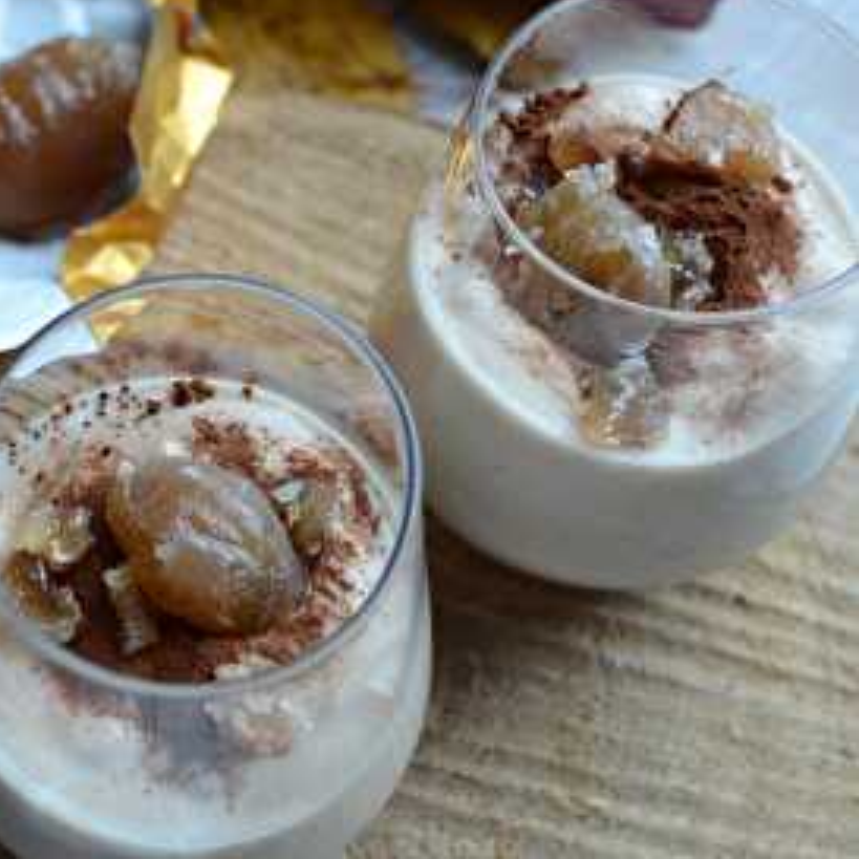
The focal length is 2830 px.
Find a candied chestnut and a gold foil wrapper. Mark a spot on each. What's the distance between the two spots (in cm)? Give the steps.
Candied chestnut: pixel (206, 545), depth ≈ 45.4 cm
Gold foil wrapper: pixel (158, 130), depth ≈ 58.7 cm
Difference in the image plane ≈ 7.6 cm
Depth difference = 58.7 − 45.4 = 13.3 cm
Distance = √(difference in the image plane² + depth difference²) = √(7.6² + 13.3²) = 15.3 cm
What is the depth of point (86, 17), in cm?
62.3
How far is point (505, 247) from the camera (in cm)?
49.2
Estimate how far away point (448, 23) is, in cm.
63.5
